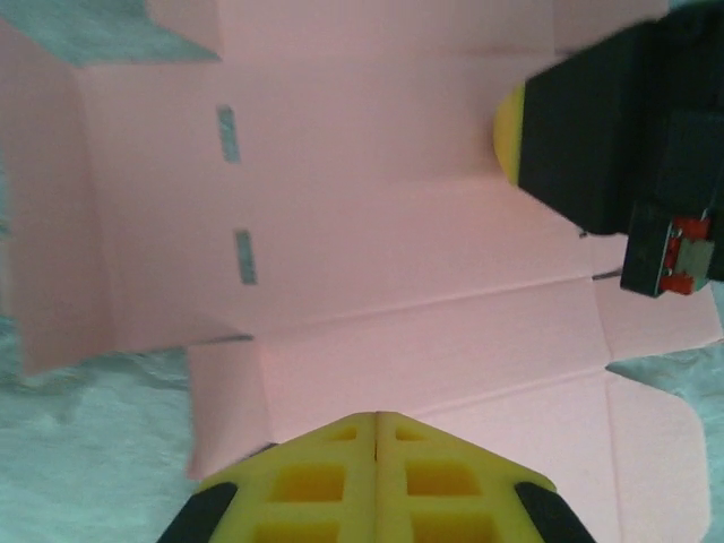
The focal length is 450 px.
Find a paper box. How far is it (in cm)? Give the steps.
Pixel: (358, 236)
Edges: (10, 271), (606, 271)
Apparent size = 606 - 10 = 596 px
Real size ~ 23.3 cm
Depth = focal length * real size / apparent size = 450 * 23.3 / 596 = 17.6 cm
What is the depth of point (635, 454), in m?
0.201
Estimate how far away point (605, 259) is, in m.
0.202
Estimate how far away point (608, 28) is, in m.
0.207
